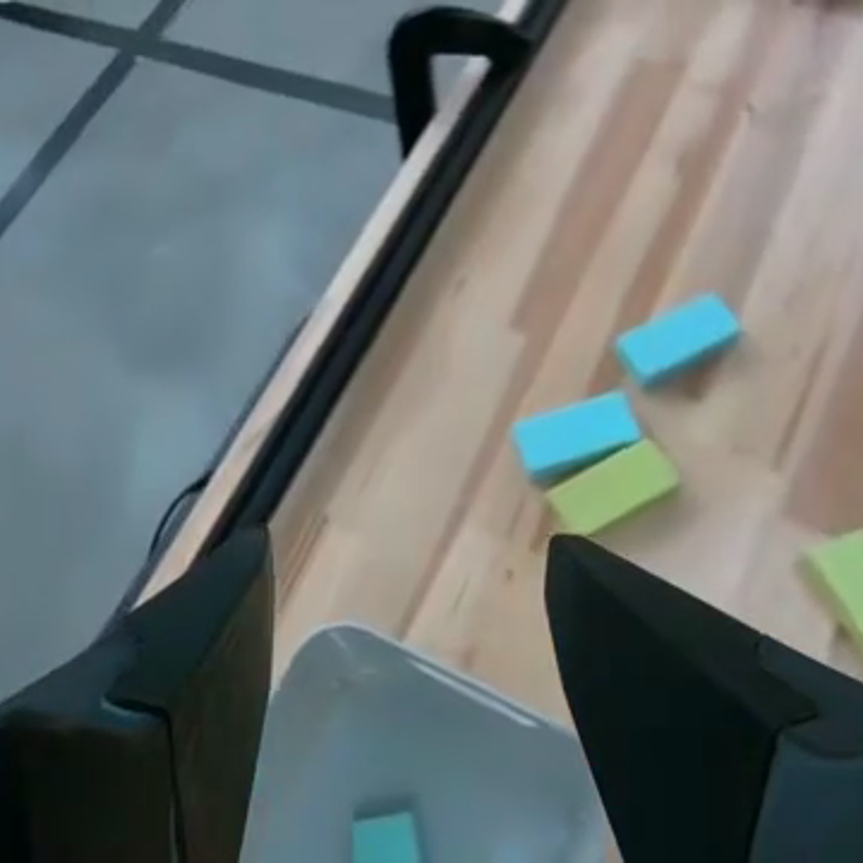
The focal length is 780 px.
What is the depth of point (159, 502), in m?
1.42
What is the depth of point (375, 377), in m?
0.46
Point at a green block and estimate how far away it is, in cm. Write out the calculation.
Location: (631, 478)
Edge pixels: (559, 517), (667, 460)
Size in the image = sqrt((667 - 559)**2 + (517 - 460)**2) = 122 px
Actual size ~ 6.2 cm
Distance = focal length * actual size / size in the image = 780 * 6.2 / 122 = 39.6 cm
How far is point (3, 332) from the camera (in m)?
1.65
